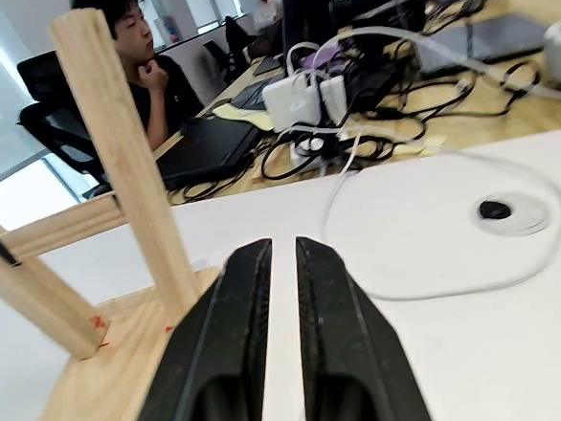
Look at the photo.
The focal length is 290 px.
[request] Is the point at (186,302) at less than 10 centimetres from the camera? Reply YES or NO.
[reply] NO
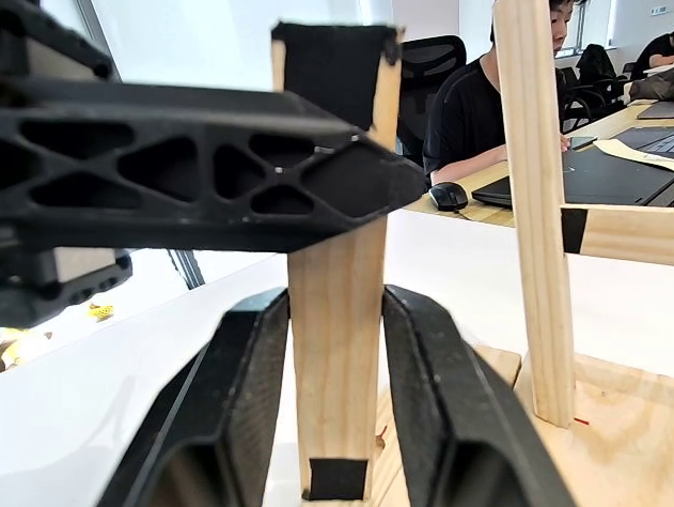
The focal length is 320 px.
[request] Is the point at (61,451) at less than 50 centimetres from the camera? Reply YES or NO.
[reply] YES
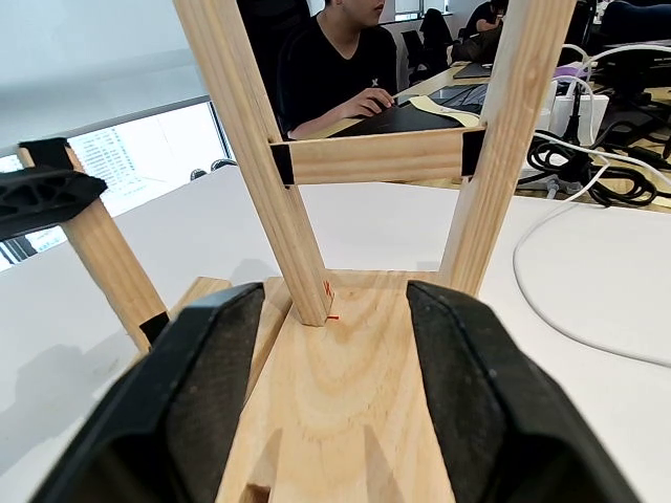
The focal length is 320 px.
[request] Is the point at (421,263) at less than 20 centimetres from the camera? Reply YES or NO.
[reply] NO
